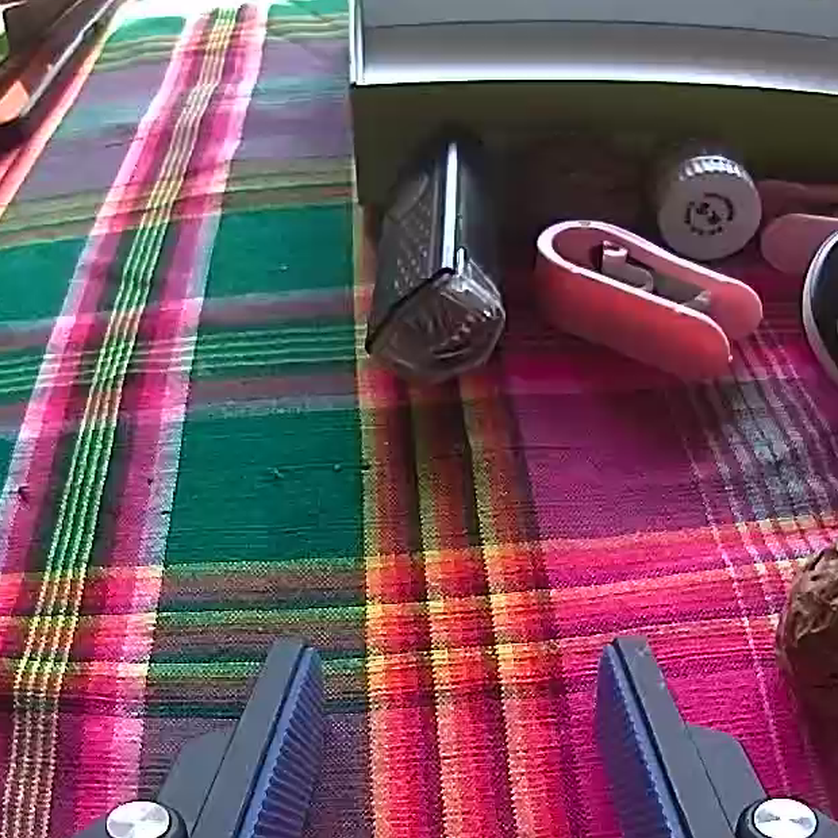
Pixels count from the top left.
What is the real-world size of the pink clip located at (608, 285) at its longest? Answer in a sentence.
The true length of the pink clip located at (608, 285), not its pixel size, is 4.5 centimeters.

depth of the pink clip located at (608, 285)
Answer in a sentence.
Along the camera's viewing axis, the pink clip located at (608, 285) is 16.6 centimeters out.

